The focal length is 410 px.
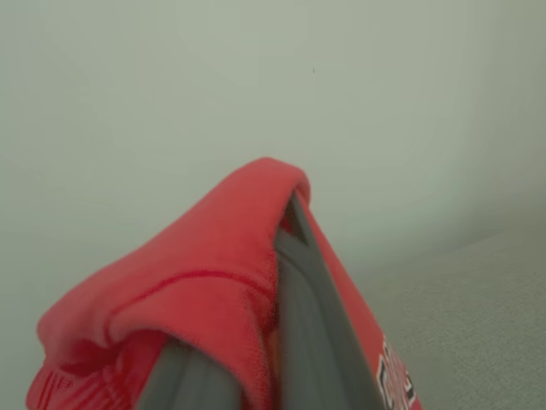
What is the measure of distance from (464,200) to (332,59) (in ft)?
1.377

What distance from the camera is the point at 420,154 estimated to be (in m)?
0.774

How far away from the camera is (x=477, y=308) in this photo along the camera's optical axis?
20.10 inches

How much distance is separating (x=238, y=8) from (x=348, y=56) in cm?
19.0

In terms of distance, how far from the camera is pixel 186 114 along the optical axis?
574 mm

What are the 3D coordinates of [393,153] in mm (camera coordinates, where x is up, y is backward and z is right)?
(93, -753, 214)

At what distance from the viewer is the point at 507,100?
78.0 centimetres

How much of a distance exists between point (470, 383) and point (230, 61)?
0.492 metres

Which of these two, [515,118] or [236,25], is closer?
[236,25]

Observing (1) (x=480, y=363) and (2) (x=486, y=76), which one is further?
(2) (x=486, y=76)

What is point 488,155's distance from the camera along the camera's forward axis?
823 millimetres

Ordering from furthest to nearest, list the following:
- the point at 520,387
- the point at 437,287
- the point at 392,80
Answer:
the point at 392,80 → the point at 437,287 → the point at 520,387

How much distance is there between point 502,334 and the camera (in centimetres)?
46.8

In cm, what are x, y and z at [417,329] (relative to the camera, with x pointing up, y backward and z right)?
(-14.3, -48.7, 16.6)

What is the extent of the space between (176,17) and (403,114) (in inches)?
16.15

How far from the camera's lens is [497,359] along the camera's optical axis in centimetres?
44.0

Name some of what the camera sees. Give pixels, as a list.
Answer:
- plain red garment (200,288)

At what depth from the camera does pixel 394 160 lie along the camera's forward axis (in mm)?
760
